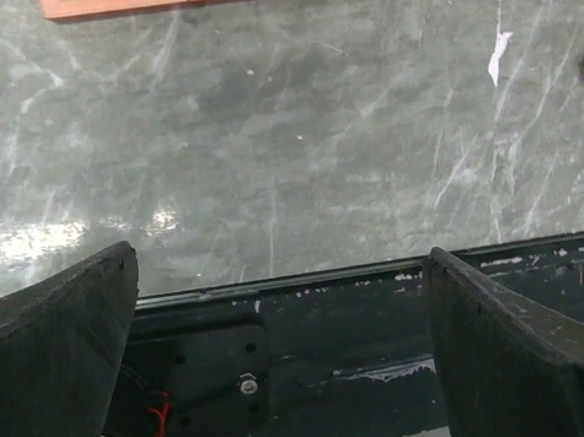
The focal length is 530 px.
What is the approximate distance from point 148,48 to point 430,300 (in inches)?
7.55

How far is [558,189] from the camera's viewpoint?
1.146 feet

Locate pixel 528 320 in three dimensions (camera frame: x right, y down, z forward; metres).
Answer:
(0.040, 0.018, 0.091)

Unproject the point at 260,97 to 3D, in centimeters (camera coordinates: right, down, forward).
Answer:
(-1.7, -6.5, 28.1)

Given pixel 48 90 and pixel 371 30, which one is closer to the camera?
pixel 48 90

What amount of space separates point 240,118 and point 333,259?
4.01 inches

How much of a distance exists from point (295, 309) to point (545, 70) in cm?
21.3

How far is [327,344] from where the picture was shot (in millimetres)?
334

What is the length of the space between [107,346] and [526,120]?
29.2 centimetres

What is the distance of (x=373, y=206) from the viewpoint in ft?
1.040

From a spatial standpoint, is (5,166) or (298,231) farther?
(298,231)

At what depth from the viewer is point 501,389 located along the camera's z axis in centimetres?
9.2

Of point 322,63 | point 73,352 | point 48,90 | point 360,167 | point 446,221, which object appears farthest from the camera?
point 446,221

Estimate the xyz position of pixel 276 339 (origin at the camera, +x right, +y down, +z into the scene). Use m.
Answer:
(-0.009, 0.073, 0.324)

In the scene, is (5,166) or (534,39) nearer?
(5,166)

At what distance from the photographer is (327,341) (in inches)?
13.13

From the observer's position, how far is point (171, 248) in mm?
292

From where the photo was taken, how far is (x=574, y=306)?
1.251 feet

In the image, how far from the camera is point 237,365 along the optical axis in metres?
0.314

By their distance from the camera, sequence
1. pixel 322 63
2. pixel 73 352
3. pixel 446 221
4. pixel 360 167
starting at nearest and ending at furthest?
pixel 73 352
pixel 322 63
pixel 360 167
pixel 446 221

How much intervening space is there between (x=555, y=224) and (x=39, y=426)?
34.5 cm

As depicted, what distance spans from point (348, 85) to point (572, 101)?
0.505 ft

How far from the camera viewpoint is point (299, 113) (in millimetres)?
289
